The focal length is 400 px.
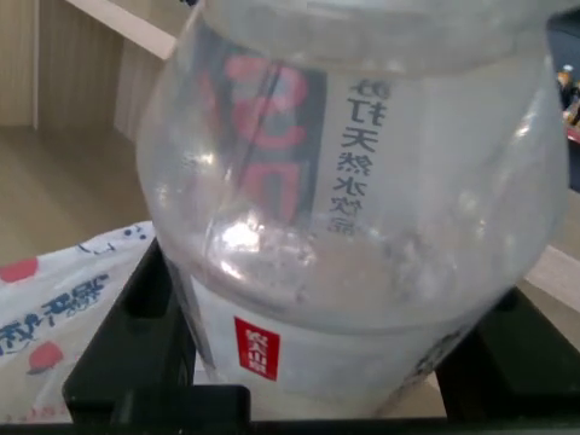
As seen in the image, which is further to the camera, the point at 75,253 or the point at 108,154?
the point at 108,154

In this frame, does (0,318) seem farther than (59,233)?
No

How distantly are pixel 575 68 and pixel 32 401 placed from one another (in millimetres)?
2106

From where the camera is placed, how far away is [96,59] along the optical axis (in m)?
0.661

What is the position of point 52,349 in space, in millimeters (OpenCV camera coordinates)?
(-204, 114, 326)

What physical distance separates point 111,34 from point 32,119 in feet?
0.656

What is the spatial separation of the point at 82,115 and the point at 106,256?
0.486 metres

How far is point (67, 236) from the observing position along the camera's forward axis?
487mm

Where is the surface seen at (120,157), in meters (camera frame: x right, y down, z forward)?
(-0.312, -0.110, 0.704)

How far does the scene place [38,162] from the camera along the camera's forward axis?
1.964ft

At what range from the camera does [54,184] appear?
56.8cm

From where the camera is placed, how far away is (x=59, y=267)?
29.1 cm

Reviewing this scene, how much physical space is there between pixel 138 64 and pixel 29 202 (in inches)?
12.14

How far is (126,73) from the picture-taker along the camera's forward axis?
0.698 meters

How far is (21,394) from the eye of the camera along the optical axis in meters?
0.299

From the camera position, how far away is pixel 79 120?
692 mm

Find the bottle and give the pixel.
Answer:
(365, 183)

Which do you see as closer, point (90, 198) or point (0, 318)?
point (0, 318)
